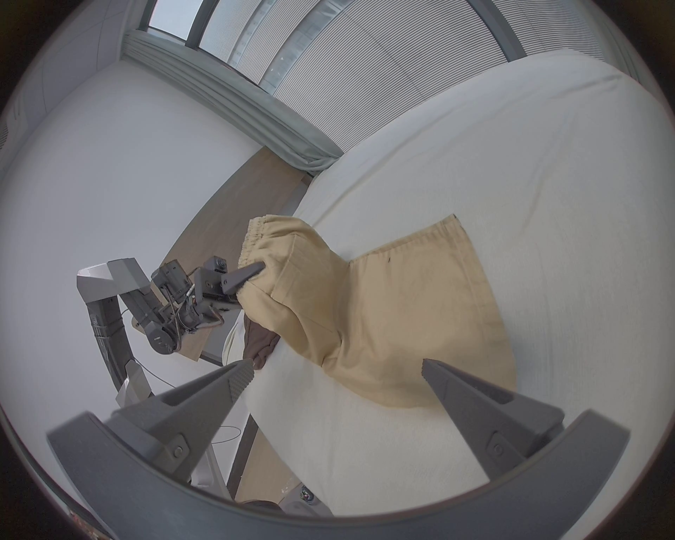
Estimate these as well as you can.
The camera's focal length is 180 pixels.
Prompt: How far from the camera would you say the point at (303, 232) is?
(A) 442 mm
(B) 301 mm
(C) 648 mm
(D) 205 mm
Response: B

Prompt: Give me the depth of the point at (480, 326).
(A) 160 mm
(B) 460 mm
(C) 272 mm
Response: A

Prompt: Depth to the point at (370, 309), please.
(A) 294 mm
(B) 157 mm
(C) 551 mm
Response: A

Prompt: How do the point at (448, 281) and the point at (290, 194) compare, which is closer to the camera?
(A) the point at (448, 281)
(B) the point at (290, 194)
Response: A

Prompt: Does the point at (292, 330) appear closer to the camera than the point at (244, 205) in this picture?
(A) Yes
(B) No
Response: A

